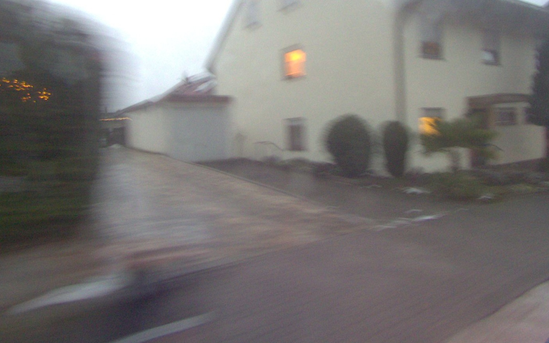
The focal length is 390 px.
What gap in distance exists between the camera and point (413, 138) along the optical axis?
10.2m

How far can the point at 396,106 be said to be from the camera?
1187cm

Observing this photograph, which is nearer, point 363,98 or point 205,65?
point 363,98

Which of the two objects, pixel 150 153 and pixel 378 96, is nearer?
pixel 378 96

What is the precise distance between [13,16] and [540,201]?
10319 millimetres

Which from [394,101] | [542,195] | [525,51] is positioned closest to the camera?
[542,195]

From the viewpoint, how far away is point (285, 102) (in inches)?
645

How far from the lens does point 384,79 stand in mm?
12075

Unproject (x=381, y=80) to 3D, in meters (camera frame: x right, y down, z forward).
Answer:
(3.32, -2.71, 12.17)

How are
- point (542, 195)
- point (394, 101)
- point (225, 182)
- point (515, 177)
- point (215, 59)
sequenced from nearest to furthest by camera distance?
point (225, 182) < point (542, 195) < point (515, 177) < point (394, 101) < point (215, 59)

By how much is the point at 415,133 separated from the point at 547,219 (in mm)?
3721

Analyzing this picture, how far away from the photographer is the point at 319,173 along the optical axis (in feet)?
38.6

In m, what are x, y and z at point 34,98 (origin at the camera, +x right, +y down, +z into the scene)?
(-2.10, -0.62, 3.27)

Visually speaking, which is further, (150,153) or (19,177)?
(150,153)

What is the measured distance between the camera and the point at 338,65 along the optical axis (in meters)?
13.6

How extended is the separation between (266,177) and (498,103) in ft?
31.6

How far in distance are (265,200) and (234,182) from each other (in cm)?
186

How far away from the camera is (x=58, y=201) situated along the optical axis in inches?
150

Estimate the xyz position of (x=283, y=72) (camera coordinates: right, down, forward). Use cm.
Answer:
(37, -404, 1634)

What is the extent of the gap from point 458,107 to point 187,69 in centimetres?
3553

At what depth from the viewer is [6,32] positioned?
114 inches

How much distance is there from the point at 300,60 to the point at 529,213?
32.7ft

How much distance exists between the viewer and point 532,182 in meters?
10.7
